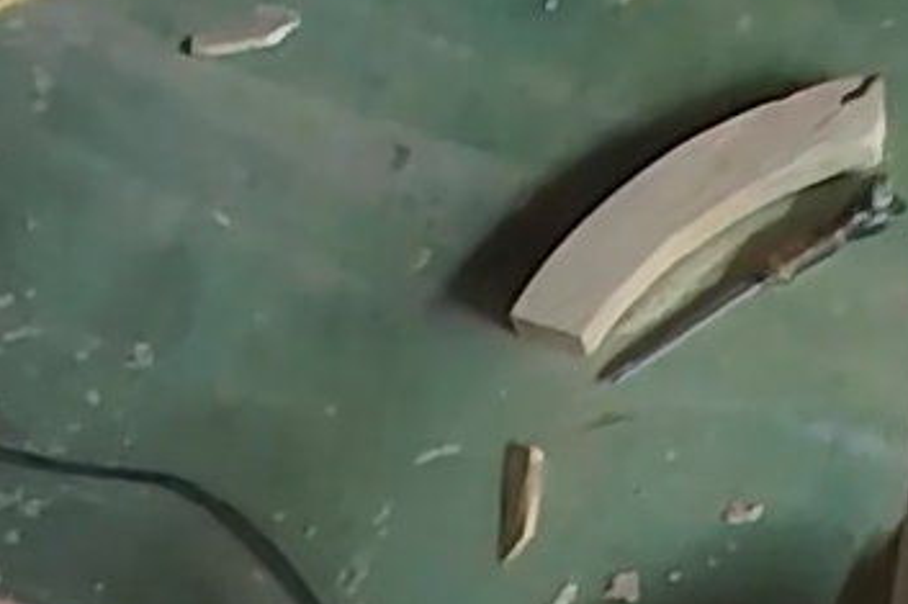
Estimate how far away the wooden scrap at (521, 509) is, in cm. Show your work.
Edges: (516, 441), (509, 562)
Real size ≈ 7.4 cm
Size in pixels = √((516 - 509)² + (562 - 441)²) = 121 px
Focal length ≈ 1450 px
Depth = focal length × real size / size in pixels = 1450 × 7.4 / 121 = 88.7 cm
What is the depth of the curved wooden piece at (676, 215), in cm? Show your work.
Edges: (516, 334), (885, 83)
Real size ≈ 28.8 cm
Size in pixels = √((885 - 516)² + (334 - 83)²) = 446 px
Depth = focal length × real size / size in pixels = 1450 × 28.8 / 446 = 93.6 cm
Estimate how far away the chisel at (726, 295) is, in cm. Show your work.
Edges: (601, 382), (891, 180)
Real size ≈ 22.7 cm
Size in pixels = √((891 - 601)² + (382 - 180)²) = 353 px
Depth = focal length × real size / size in pixels = 1450 × 22.7 / 353 = 93.2 cm
